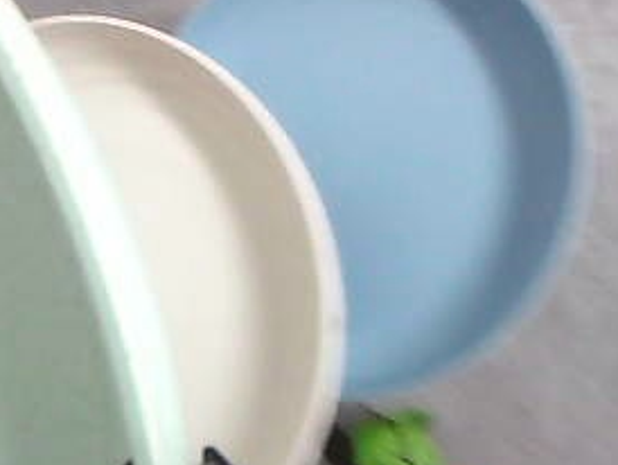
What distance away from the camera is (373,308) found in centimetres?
44.7

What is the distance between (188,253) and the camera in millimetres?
340

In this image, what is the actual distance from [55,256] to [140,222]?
0.695 feet

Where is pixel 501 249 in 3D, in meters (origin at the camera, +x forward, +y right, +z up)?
(0.426, 0.077, -0.007)

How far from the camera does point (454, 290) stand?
43.4cm

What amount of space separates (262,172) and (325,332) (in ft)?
0.174

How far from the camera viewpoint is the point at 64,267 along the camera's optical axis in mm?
136

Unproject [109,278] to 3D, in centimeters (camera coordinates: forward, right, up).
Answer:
(9.4, -1.9, -0.4)

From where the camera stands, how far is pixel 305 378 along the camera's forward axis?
30.5cm

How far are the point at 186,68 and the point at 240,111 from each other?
25 mm

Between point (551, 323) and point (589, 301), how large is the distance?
3.4 cm

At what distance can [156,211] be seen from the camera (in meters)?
0.344

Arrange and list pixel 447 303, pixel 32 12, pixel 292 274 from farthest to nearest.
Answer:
pixel 32 12, pixel 447 303, pixel 292 274

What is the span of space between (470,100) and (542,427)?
0.178 meters

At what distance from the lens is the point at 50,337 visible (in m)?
0.143

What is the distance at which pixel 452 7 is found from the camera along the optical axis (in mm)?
436

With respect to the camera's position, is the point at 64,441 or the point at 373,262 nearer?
the point at 64,441

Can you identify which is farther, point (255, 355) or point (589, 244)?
point (589, 244)

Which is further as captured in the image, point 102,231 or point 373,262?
point 373,262

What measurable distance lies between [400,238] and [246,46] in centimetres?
10.9

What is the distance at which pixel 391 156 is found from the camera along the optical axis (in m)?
0.448

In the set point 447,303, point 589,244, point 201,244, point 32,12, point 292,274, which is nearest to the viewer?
point 292,274

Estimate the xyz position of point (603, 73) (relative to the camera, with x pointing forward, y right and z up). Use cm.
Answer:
(74.8, 20.0, 10.9)
